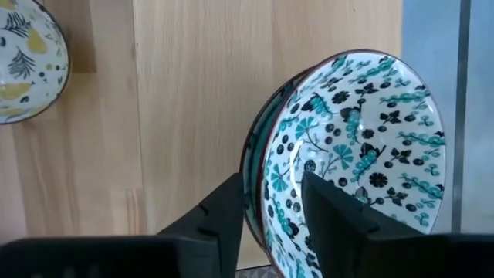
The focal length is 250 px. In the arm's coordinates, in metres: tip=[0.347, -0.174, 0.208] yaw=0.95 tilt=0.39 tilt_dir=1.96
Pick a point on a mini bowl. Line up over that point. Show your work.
Mini bowl: pixel (35, 60)
Spot straight below the gripper: (243, 160)
Gap right in the image ≈ -0.198 m
Gap up in the image ≈ 0.093 m
Image right, in the arm's axes = (cos(yaw), sin(yaw)) = (cos(0.95), sin(0.95)) = (0.582, 0.813)
Image up, in the arm's axes = (-sin(yaw), cos(yaw)) = (-0.813, 0.582)
Move = gap right × image right + gap up × image up = -0.198 × (0.582, 0.813) + 0.093 × (-0.813, 0.582) = (-0.191, -0.107) m
New position = tip + move = (0.347, -0.174) + (-0.191, -0.107) = (0.156, -0.281) m
Distance to move = √((-0.191)² + (-0.107)²) = 0.219 m
Lined up already (within 0.02 m)? 0.219 ≥ 0.02, so no
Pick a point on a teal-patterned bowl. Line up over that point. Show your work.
Teal-patterned bowl: pixel (357, 133)
Spot straight below the gripper: (243, 160)
Gap right in the image ≈ 0.066 m
Gap up in the image ≈ 0.020 m
Image right, in the arm's axes = (cos(yaw), sin(yaw)) = (cos(0.95), sin(0.95)) = (0.582, 0.813)
Image up, in the arm's axes = (-sin(yaw), cos(yaw)) = (-0.813, 0.582)
Move = gap right × image right + gap up × image up = 0.066 × (0.582, 0.813) + 0.020 × (-0.813, 0.582) = (0.022, 0.065) m
New position = tip + move = (0.347, -0.174) + (0.022, 0.065) = (0.369, -0.109) m
Distance to move = √(0.022² + 0.065²) = 0.069 m
Lined up already (within 0.02 m)? 0.069 ≥ 0.02, so no
